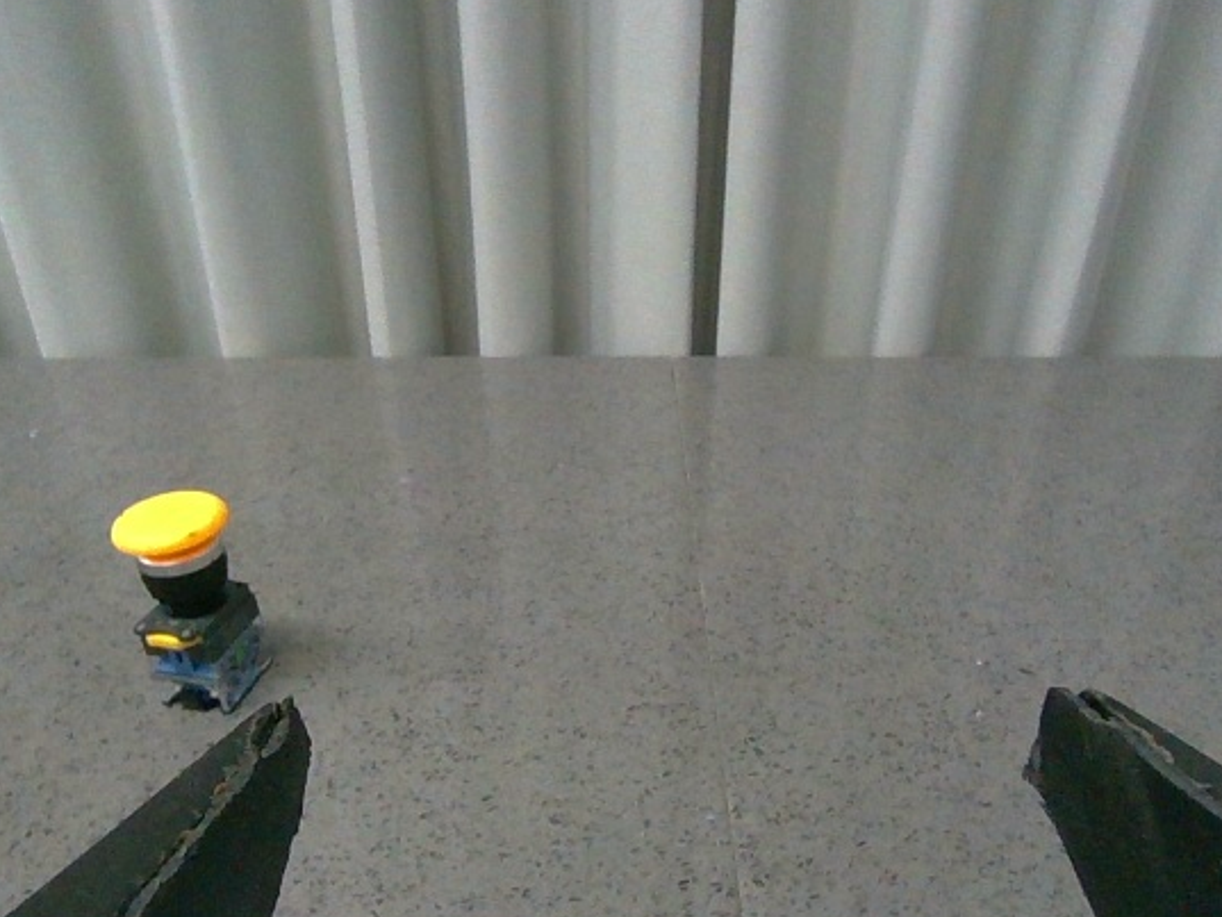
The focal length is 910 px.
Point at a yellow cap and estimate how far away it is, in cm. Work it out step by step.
Location: (174, 526)
Endpoints: (112, 526), (224, 526)
Apparent span = 224 - 112 = 112 px
Physical span ≈ 3.8 cm
Distance from the camera = focal length × physical span / apparent span = 910 × 3.8 / 112 = 30.9 cm
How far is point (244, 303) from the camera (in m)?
0.677
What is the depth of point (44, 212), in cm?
64.3
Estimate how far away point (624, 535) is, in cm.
44.8
